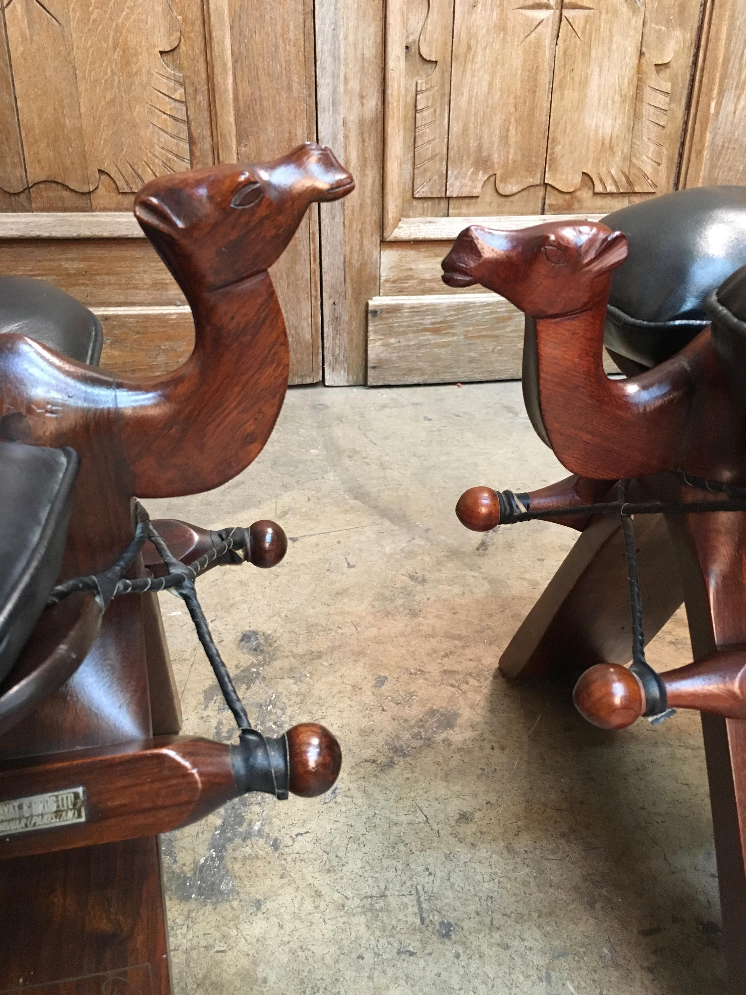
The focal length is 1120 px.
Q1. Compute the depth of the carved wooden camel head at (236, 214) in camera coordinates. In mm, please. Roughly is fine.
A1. 826 millimetres, roughly.

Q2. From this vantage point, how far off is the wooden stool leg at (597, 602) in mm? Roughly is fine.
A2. 1267 millimetres, roughly.

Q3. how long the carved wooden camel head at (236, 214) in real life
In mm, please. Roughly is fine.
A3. 153 millimetres end to end.

